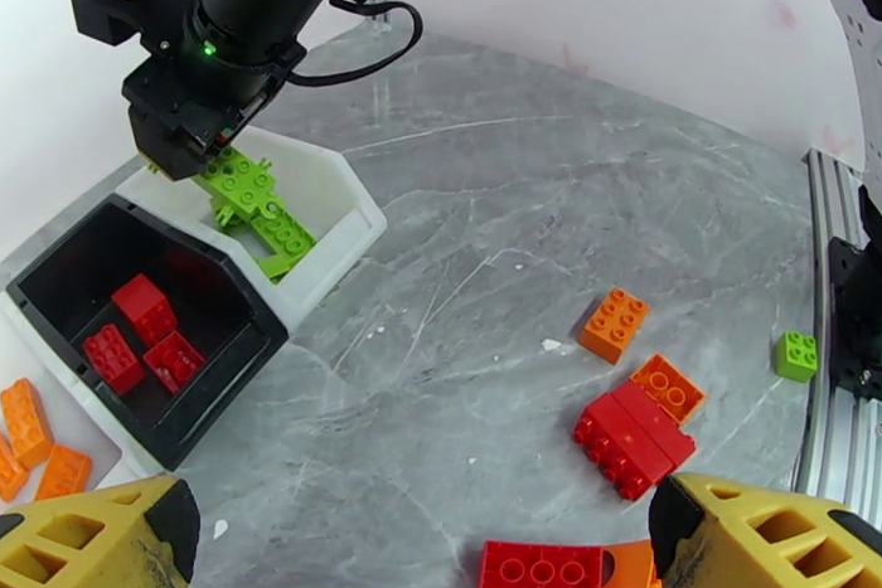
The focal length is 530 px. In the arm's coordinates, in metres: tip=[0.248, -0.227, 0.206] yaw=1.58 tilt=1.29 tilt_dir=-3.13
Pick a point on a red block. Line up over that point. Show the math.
Red block: pixel (139, 299)
Where the gripper would land: below the image
Offset right in the image ≈ -0.208 m
Offset up in the image ≈ 0.192 m
Image right, in the arm's axes = (cos(yaw), sin(yaw)) = (cos(1.58), sin(1.58)) = (-0.009, 1.000)
Image up, in the arm's axes = (-sin(yaw), cos(yaw)) = (-1.000, -0.009)
Move = offset right × image right + offset up × image up = -0.208 × (-0.009, 1.000) + 0.192 × (-1.000, -0.009) = (-0.190, -0.210) m
New position = tip + move = (0.248, -0.227) + (-0.190, -0.210) = (0.058, -0.437) m
Distance to move = √((-0.190)² + (-0.210)²) = 0.283 m
Lined up to begin with (within 0.02 m)? 0.283 ≥ 0.02, so no
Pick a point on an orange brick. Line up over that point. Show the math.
Orange brick: pixel (611, 327)
Where the gripper would land: below the image
Offset right in the image ≈ 0.127 m
Offset up in the image ≈ 0.182 m
Image right, in the arm's axes = (cos(yaw), sin(yaw)) = (cos(1.58), sin(1.58)) = (-0.009, 1.000)
Image up, in the arm's axes = (-sin(yaw), cos(yaw)) = (-1.000, -0.009)
Move = offset right × image right + offset up × image up = 0.127 × (-0.009, 1.000) + 0.182 × (-1.000, -0.009) = (-0.183, 0.125) m
New position = tip + move = (0.248, -0.227) + (-0.183, 0.125) = (0.065, -0.102) m
Distance to move = √((-0.183)² + 0.125²) = 0.222 m
Lined up to begin with (within 0.02 m)? 0.222 ≥ 0.02, so no
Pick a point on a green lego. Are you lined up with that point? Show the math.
Green lego: pixel (794, 349)
Where the gripper would land: below the image
Offset right in the image ≈ 0.277 m
Offset up in the image ≈ 0.146 m
Image right, in the arm's axes = (cos(yaw), sin(yaw)) = (cos(1.58), sin(1.58)) = (-0.009, 1.000)
Image up, in the arm's axes = (-sin(yaw), cos(yaw)) = (-1.000, -0.009)
Move = offset right × image right + offset up × image up = 0.277 × (-0.009, 1.000) + 0.146 × (-1.000, -0.009) = (-0.148, 0.276) m
New position = tip + move = (0.248, -0.227) + (-0.148, 0.276) = (0.100, 0.049) m
Distance to move = √((-0.148)² + 0.276²) = 0.313 m
Lined up (within 0.02 m)? 0.313 ≥ 0.02, so no
